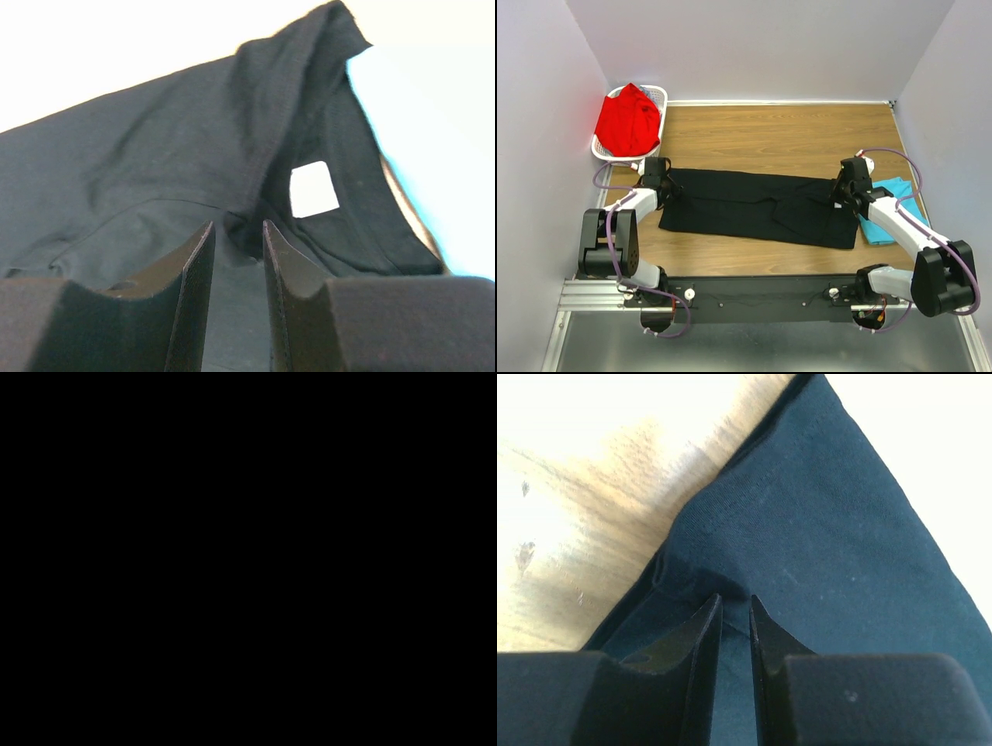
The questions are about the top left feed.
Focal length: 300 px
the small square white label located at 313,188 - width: 0.028 m.
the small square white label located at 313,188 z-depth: 0.192 m.
